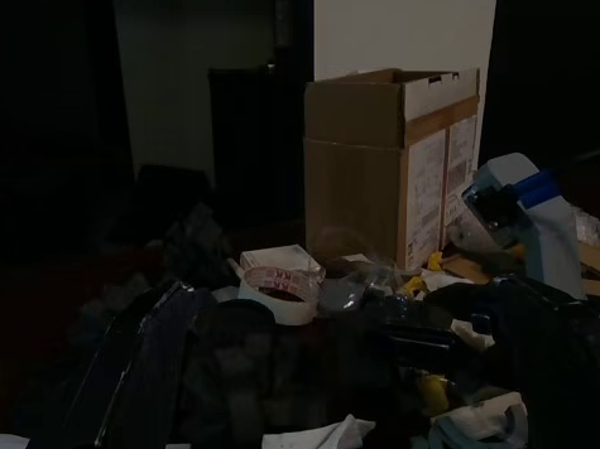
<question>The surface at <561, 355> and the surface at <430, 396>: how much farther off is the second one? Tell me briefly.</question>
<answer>It's 10.4 in farther away.</answer>
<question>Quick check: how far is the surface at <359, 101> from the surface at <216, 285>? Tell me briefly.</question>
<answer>About 9.2 in.</answer>
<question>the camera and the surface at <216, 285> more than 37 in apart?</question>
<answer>no</answer>
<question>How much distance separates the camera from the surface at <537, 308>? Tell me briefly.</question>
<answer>Somewhere near 3.6 in.</answer>
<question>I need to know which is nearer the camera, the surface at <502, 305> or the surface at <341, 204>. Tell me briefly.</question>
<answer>The surface at <502, 305> is the nearer one.</answer>
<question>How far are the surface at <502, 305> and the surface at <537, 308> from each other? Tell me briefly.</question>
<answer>roughly 0.6 in</answer>
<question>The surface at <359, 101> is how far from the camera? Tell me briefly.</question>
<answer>About 20.4 in from the camera.</answer>
